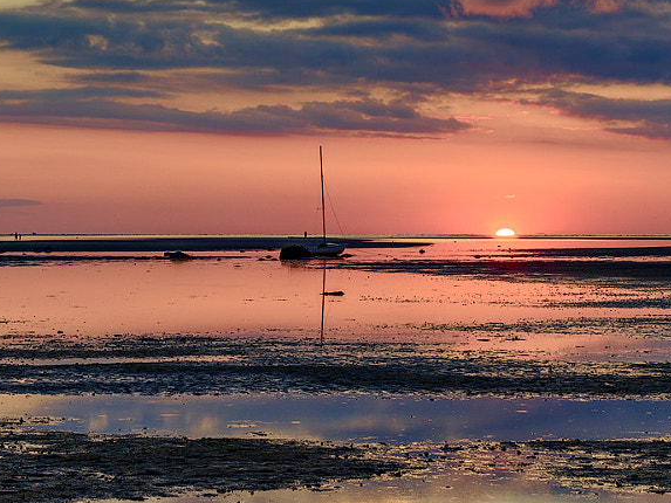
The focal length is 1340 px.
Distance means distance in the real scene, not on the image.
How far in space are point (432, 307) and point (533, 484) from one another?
48444 millimetres

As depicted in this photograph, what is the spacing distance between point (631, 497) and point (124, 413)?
13.0 meters

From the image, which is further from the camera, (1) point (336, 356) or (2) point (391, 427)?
(1) point (336, 356)

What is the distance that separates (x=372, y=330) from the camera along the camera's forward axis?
53.0 metres

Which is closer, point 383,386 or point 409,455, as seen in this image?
point 409,455

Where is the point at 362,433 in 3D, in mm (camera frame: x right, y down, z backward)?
(566, 3572, -26841)

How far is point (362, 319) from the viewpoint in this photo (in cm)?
5888

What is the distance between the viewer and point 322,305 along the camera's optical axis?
2716 inches

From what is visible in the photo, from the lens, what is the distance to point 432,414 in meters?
29.6

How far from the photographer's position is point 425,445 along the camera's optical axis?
25423mm

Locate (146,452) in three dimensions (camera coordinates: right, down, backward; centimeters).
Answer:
(-329, 352, -2445)

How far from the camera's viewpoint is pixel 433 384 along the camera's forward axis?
35293 mm

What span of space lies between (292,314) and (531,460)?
3958 centimetres

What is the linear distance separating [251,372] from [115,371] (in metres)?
3.70

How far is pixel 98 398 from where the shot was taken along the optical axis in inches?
1265

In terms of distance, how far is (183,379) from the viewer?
36.0 meters

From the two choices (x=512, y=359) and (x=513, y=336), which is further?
(x=513, y=336)

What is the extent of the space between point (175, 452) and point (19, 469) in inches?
114

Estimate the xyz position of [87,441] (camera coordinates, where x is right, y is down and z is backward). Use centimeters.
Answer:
(-453, 348, -2561)

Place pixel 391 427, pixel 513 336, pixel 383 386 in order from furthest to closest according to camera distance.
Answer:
pixel 513 336 > pixel 383 386 > pixel 391 427

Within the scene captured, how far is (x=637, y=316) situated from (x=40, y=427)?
3939cm

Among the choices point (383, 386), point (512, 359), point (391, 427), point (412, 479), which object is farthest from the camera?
point (512, 359)

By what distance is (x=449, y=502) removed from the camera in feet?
65.7
